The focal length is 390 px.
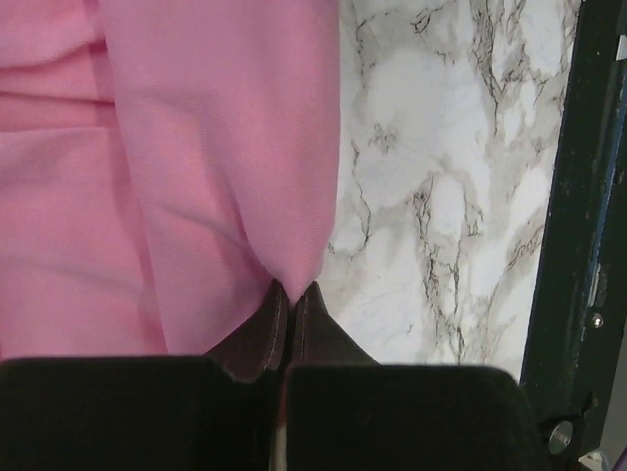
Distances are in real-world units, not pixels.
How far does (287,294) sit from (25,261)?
0.097m

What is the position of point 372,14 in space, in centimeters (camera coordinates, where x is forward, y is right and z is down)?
(18.6, 2.8, -10.5)

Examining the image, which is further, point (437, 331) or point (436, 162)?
point (437, 331)

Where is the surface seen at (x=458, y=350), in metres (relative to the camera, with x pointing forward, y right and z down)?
(0.256, 0.096, 0.076)

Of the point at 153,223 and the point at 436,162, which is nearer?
the point at 153,223

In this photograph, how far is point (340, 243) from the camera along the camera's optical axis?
202 mm

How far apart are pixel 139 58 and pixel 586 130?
286mm

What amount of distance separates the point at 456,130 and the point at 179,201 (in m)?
0.157

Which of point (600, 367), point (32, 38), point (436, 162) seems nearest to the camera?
point (32, 38)

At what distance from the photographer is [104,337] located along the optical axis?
0.506ft

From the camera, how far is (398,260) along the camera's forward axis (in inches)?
8.66

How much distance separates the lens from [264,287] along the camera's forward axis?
0.154m

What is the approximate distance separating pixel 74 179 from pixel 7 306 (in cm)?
5.3

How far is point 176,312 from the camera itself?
0.157 metres

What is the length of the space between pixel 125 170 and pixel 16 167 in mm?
34

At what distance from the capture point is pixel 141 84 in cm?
13.7

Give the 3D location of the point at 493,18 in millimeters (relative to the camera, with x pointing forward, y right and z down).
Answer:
(217, 100, -121)

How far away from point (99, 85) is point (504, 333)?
280 millimetres

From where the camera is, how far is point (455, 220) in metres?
0.233

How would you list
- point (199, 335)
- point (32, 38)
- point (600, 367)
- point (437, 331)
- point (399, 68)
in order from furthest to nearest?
point (600, 367)
point (437, 331)
point (399, 68)
point (199, 335)
point (32, 38)

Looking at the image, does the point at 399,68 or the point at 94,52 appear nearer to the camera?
the point at 94,52

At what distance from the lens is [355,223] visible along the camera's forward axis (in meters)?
0.203

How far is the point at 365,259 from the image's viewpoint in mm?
210
